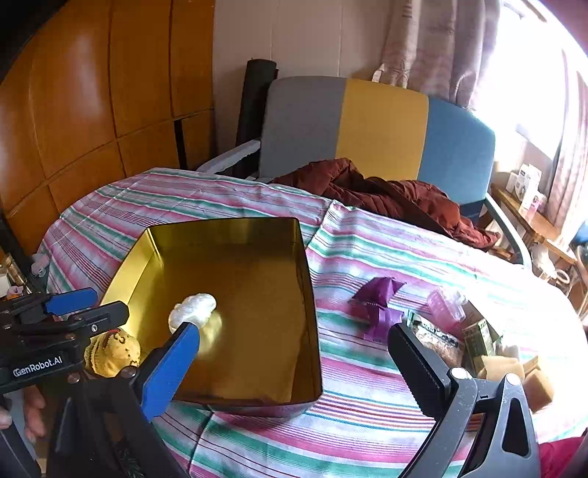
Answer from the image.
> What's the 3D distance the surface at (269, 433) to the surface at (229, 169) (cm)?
104 cm
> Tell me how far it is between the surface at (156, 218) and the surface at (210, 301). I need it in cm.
33 cm
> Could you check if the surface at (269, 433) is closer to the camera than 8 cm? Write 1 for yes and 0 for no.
0
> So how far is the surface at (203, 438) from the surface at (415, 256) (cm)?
43 cm
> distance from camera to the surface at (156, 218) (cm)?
45 cm
